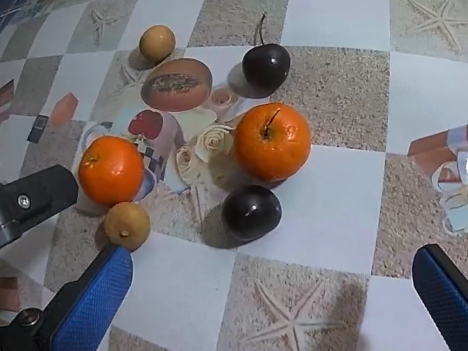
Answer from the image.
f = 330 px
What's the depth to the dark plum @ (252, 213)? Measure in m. Approx. 0.143 m.
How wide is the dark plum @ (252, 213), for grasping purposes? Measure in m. Approx. 0.028 m.
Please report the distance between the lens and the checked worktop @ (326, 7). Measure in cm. Approx. 20.0 cm.
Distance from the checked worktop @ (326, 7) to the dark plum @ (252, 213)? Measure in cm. Approx. 14.1 cm.
